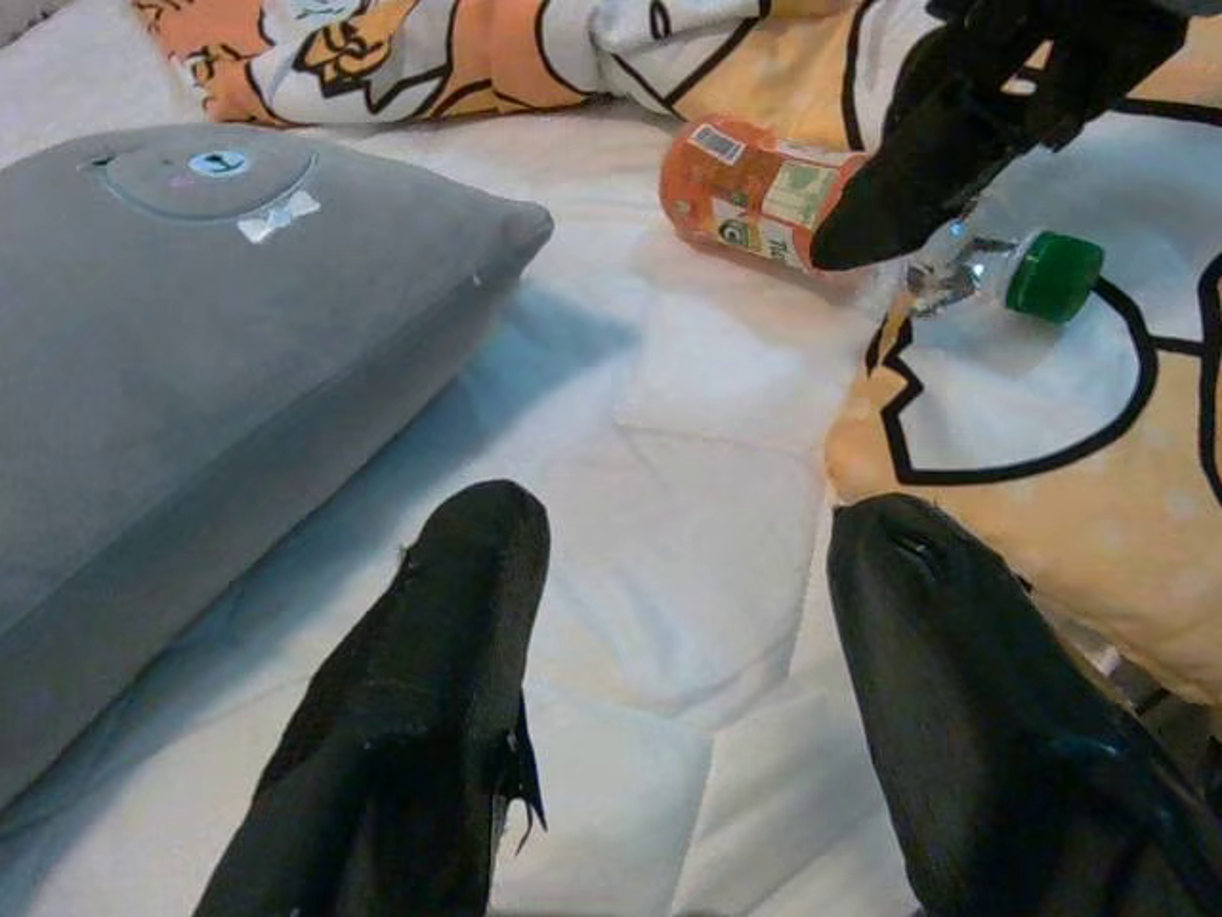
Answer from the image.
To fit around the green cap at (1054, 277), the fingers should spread 3 centimeters.
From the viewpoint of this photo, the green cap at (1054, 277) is 27 centimeters away.
